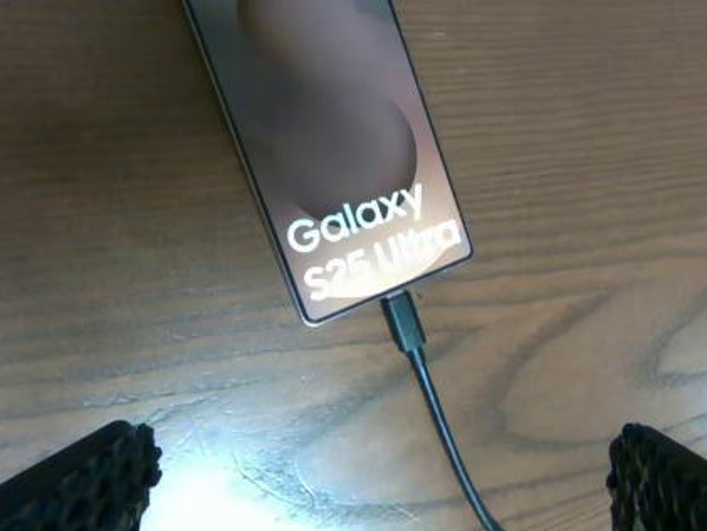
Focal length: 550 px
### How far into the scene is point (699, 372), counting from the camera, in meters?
0.284 m

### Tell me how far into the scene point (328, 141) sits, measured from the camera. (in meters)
0.207 m

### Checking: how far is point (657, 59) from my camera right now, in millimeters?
276 mm

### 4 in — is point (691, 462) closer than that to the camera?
Yes

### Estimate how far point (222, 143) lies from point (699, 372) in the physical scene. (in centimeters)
26.9 cm

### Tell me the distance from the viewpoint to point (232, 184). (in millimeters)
205 mm

